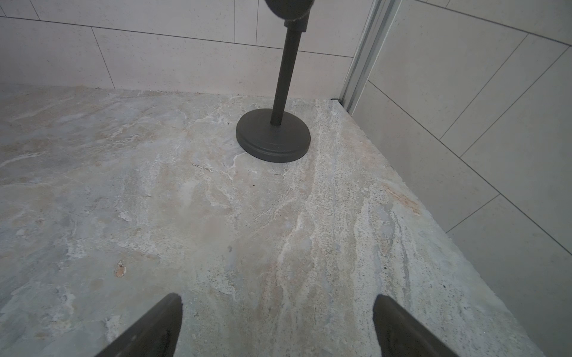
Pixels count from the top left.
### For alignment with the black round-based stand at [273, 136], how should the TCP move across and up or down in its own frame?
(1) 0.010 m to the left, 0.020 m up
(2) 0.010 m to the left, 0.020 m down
1

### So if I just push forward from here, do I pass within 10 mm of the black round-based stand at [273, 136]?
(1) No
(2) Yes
1

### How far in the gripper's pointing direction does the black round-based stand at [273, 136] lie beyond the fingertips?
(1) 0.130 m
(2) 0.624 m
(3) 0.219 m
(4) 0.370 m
3

